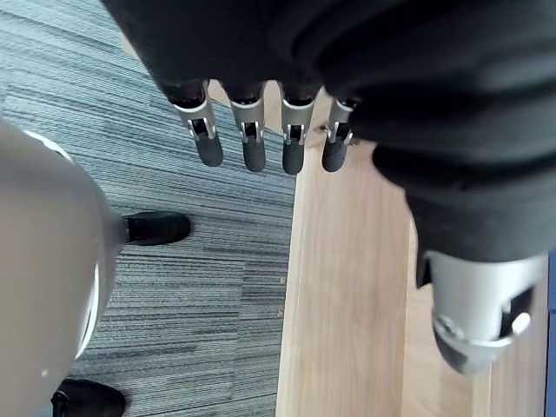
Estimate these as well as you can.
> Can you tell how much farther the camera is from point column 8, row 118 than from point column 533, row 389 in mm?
155
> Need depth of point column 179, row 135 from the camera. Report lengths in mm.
572
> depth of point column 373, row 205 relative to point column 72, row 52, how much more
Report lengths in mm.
218
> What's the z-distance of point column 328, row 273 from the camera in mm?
646
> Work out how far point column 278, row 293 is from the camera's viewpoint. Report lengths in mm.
655
